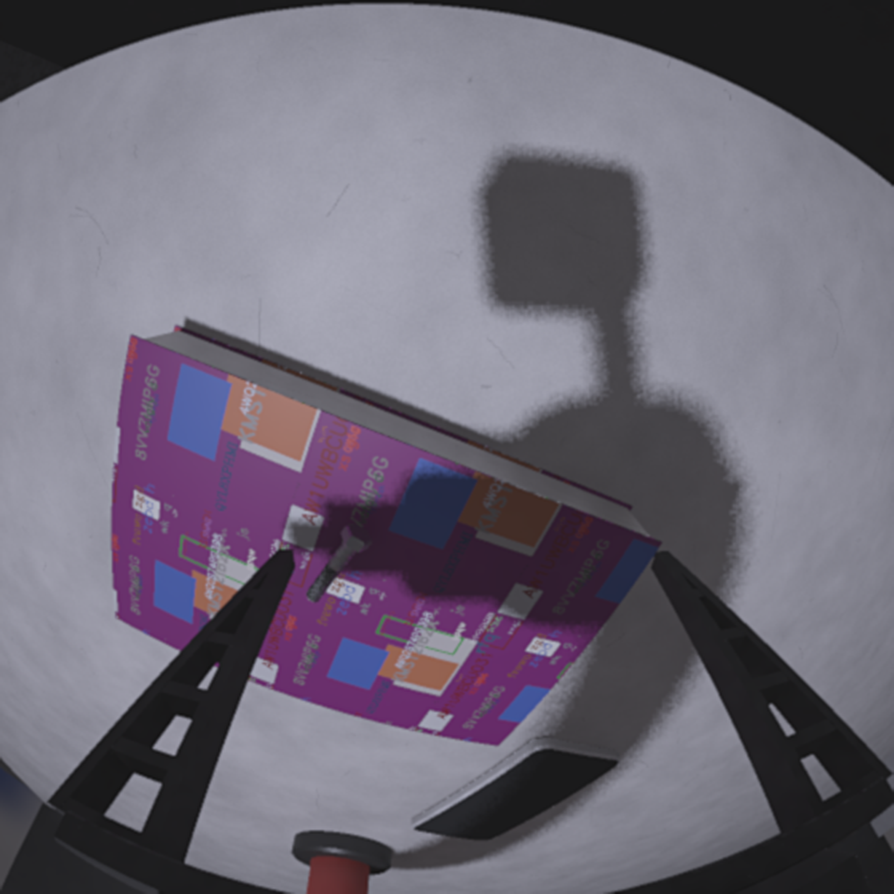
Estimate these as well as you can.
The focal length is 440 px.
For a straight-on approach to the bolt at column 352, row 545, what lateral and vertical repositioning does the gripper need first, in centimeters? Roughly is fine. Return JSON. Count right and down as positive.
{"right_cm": -4, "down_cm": 0}
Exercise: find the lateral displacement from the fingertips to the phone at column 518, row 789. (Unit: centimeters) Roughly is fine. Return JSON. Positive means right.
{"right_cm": 4}
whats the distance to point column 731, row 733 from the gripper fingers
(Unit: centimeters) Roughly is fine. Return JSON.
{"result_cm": 30}
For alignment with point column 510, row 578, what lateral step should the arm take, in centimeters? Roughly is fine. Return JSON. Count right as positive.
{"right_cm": 1}
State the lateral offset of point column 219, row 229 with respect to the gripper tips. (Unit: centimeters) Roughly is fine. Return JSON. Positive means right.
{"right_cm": -8}
